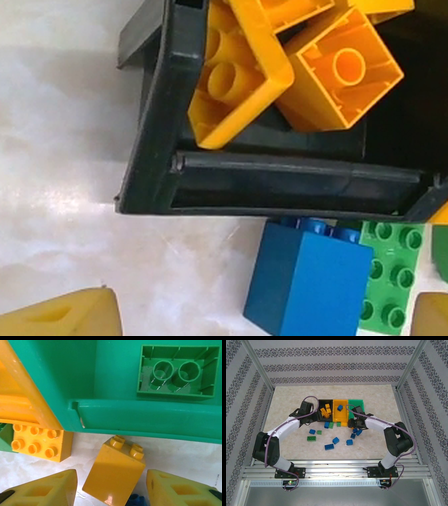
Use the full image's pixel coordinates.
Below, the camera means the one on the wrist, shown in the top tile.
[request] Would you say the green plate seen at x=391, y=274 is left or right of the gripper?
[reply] right
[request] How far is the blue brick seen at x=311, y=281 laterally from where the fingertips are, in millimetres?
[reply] 16 millimetres right
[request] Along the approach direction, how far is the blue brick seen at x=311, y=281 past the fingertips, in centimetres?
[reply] about 7.3 centimetres
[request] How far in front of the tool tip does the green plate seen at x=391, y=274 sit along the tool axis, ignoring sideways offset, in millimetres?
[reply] about 97 millimetres
